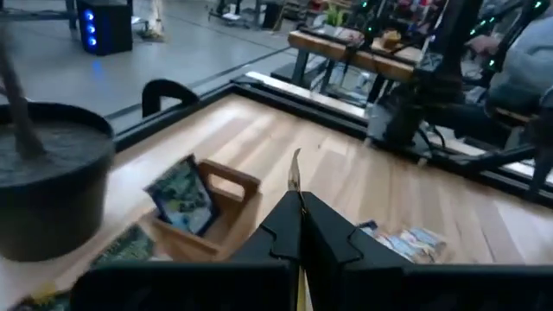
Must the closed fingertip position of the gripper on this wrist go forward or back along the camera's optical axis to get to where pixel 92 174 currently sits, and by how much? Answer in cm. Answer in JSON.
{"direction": "forward", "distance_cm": 10.2}

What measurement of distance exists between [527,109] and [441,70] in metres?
0.185

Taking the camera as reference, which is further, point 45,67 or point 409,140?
point 45,67

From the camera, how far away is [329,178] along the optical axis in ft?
1.424

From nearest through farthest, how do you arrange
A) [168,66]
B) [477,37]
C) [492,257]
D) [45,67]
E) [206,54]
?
[492,257] < [477,37] < [45,67] < [168,66] < [206,54]

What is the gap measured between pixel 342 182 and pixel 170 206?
269 millimetres

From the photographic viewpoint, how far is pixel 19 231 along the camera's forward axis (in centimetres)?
20.1

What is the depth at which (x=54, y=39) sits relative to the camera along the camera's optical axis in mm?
2876

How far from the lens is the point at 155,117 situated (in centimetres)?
43.6

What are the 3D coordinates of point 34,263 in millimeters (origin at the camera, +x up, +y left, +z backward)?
(-88, 203, -230)

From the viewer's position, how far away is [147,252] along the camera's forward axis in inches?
8.50

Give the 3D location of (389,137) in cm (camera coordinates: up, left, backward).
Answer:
(4.0, -21.8, -55.1)

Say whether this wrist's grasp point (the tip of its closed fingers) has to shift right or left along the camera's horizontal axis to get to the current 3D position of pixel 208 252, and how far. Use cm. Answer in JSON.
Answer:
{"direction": "left", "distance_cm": 6.7}

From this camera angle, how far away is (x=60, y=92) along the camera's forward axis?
6.632 ft

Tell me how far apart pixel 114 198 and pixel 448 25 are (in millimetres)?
542

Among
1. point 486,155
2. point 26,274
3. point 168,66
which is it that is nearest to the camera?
point 26,274

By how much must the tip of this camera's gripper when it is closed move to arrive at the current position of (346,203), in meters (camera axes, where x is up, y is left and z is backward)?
(-0.044, -0.085, -0.281)

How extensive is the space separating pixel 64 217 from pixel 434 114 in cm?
56.4

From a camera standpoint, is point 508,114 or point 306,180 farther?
point 306,180

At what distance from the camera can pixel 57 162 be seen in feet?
0.713

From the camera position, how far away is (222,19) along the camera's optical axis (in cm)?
444.7

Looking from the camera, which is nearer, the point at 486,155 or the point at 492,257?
the point at 492,257

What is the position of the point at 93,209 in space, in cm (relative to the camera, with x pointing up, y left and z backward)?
(-4.5, 16.3, -24.4)

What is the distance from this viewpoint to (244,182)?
0.285 metres

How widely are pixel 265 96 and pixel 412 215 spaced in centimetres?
38.0

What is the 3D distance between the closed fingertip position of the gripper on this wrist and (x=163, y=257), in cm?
16.5

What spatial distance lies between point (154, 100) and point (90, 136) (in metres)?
0.262
